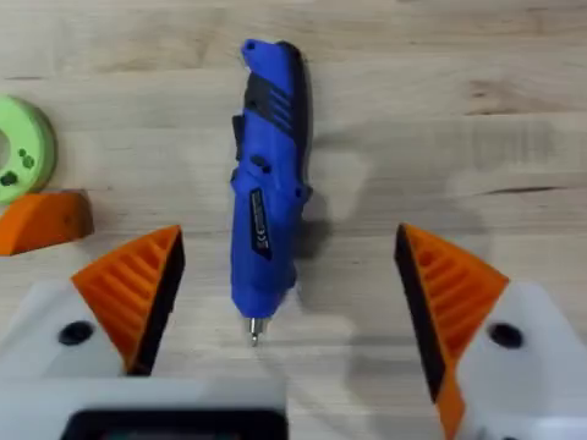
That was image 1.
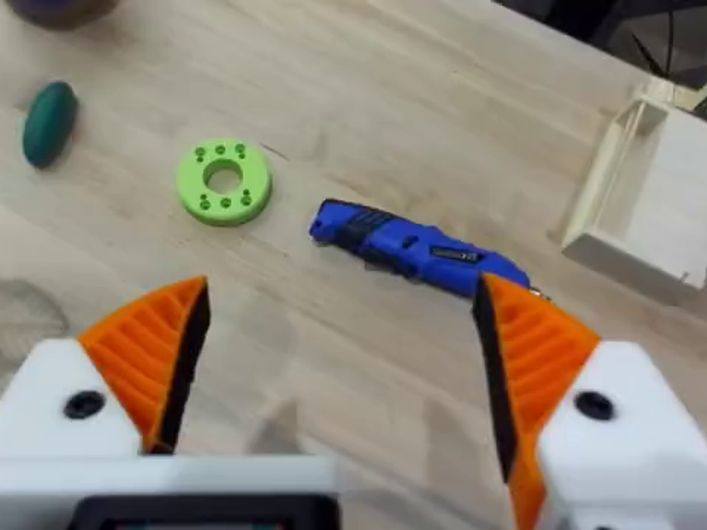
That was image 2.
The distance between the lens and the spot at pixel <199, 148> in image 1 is 35.8 centimetres.
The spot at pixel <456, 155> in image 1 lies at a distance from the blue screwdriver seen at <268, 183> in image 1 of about 14.9 centimetres.
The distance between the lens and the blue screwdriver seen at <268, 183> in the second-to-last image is 31.6 centimetres.
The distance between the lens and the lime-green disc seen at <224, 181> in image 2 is 52.3 centimetres.
